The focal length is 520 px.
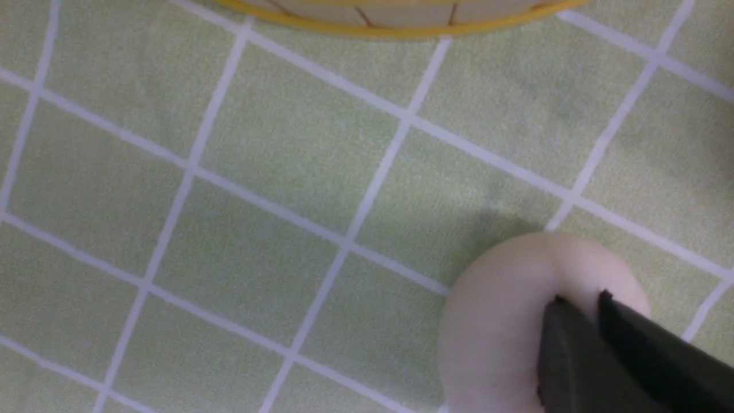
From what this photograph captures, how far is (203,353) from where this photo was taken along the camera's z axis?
0.160 meters

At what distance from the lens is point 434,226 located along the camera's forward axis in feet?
0.473

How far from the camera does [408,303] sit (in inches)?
5.92

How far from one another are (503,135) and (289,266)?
2.76 inches

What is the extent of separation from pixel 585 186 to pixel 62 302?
0.517 feet

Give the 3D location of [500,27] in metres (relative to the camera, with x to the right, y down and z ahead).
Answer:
(0.030, -0.046, 0.128)

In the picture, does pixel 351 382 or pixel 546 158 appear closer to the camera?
pixel 546 158

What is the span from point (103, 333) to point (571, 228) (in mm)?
143

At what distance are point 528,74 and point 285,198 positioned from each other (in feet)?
0.239

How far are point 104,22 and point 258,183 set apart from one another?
0.058 metres

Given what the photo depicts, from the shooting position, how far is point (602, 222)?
140 mm

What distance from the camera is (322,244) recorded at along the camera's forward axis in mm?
148

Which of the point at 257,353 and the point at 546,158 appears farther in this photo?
the point at 257,353

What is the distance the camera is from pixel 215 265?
0.153 metres

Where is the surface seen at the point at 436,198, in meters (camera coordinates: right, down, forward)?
(0.016, -0.005, 0.142)

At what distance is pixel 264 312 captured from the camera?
155mm

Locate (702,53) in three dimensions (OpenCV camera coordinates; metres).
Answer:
(0.081, -0.041, 0.130)

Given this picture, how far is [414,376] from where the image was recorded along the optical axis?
156mm

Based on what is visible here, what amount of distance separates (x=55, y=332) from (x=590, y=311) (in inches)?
6.16

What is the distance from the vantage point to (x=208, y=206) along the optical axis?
0.488 ft

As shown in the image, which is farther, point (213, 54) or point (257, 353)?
point (257, 353)
